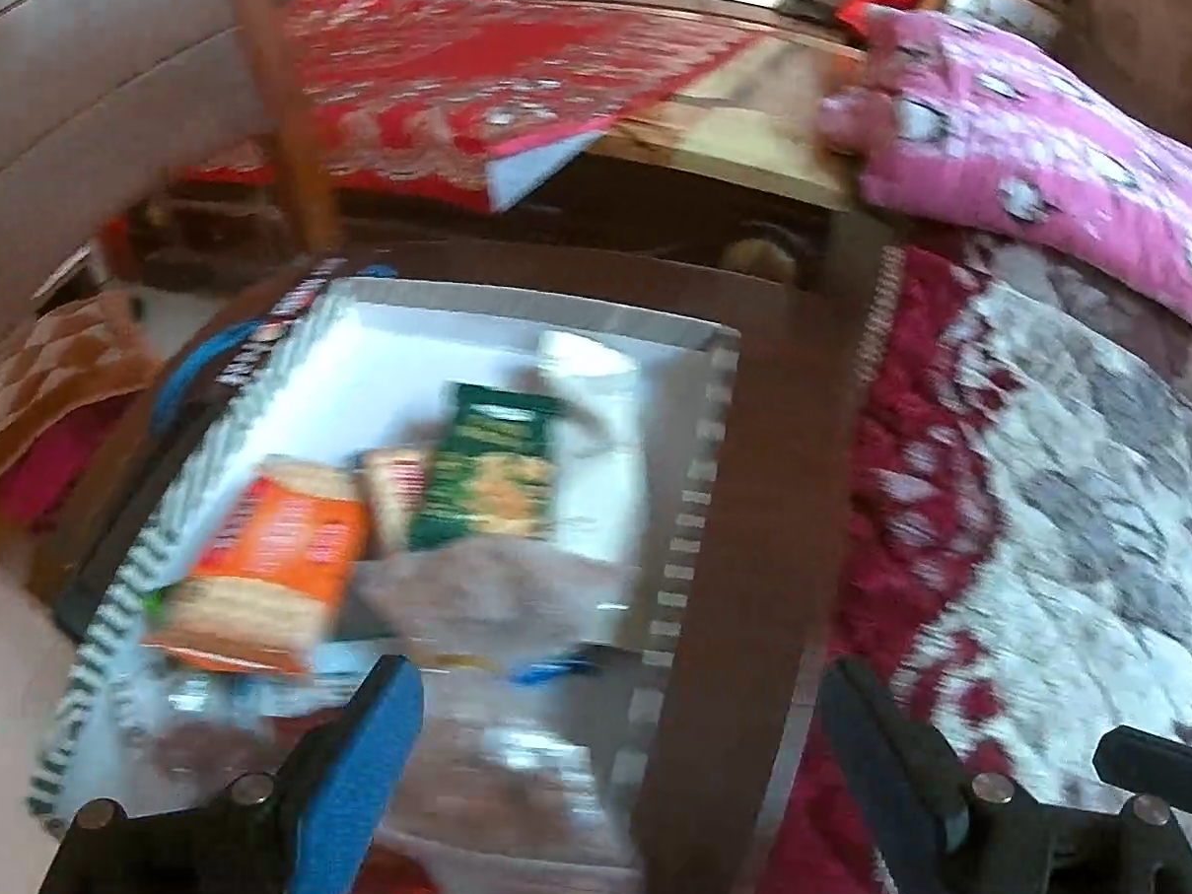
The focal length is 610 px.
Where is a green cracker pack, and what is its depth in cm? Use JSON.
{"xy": [487, 470], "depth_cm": 23.5}
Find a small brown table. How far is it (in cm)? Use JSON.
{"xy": [783, 425], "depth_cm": 30.3}
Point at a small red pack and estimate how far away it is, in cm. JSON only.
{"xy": [390, 489], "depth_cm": 22.6}
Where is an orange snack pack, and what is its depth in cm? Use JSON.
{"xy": [270, 564], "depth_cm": 19.0}
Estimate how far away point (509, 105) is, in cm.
53.0
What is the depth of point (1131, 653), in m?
0.233
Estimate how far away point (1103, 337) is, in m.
0.360
